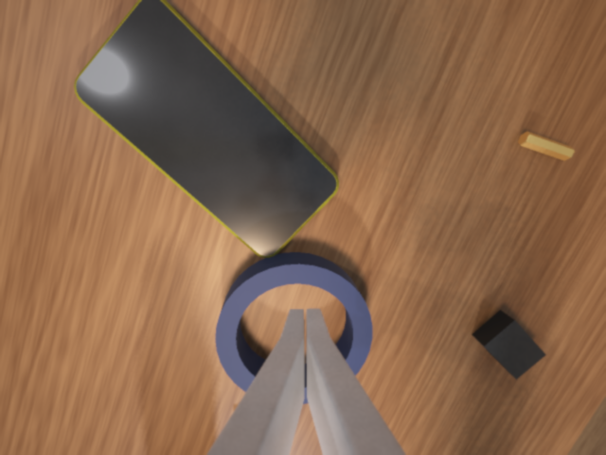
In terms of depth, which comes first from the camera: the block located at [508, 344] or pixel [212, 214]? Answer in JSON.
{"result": "pixel [212, 214]"}
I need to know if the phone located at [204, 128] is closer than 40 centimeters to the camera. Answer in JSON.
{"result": true}
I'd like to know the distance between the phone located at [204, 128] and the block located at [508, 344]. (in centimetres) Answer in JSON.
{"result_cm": 25.4}
